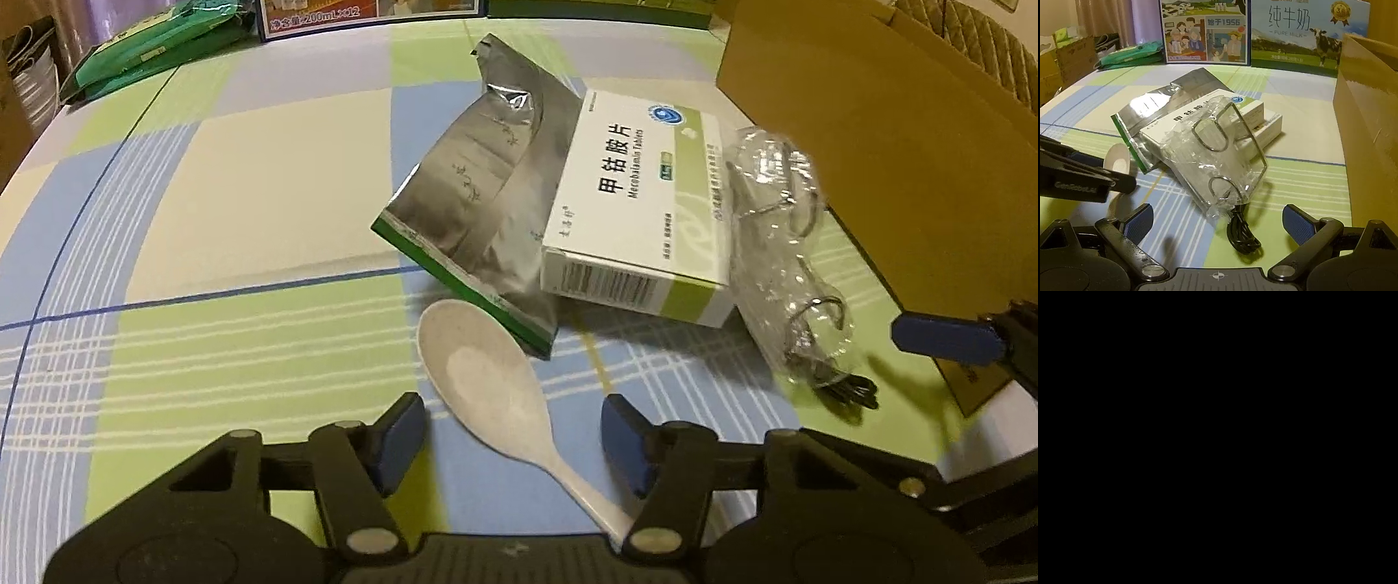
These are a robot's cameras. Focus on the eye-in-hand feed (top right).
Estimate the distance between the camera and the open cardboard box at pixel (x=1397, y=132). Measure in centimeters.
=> about 10.8 cm
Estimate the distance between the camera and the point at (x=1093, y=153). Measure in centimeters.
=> about 26.8 cm
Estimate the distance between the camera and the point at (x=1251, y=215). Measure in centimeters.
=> about 18.8 cm
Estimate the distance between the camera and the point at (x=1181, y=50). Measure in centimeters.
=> about 52.3 cm
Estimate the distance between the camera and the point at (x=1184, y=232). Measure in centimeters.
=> about 17.5 cm
